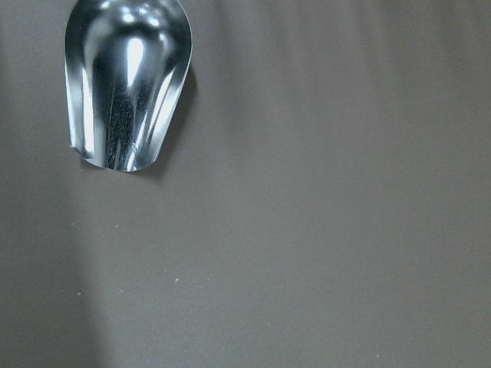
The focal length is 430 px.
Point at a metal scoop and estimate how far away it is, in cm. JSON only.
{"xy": [128, 40], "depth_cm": 34.3}
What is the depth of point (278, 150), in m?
0.379
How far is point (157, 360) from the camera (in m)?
0.363
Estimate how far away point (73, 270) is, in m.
0.361
